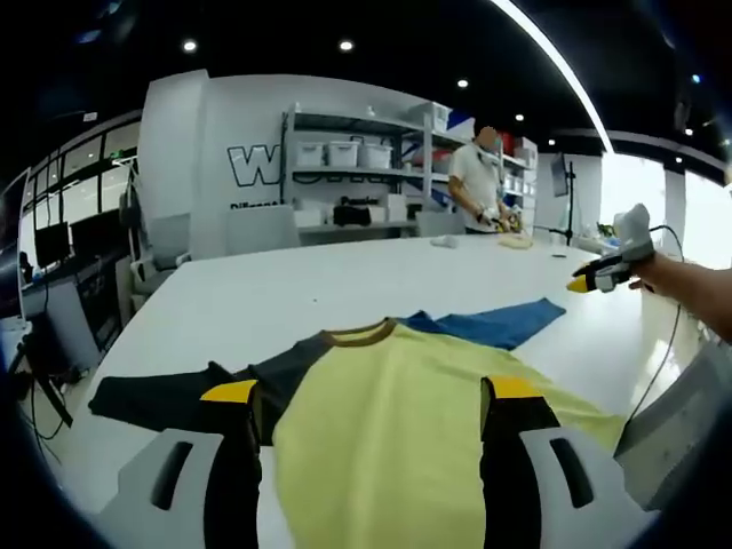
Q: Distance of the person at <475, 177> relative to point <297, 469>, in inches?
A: I get 70.1 inches.
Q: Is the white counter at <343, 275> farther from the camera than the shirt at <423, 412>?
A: yes
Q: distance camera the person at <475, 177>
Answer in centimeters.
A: I'd estimate 150.4 centimeters.
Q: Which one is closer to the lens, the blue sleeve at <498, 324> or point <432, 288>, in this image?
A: The blue sleeve at <498, 324>, it seems.
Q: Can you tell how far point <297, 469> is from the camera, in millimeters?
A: I'd estimate 158 millimeters.
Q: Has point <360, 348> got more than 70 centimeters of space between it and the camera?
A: no
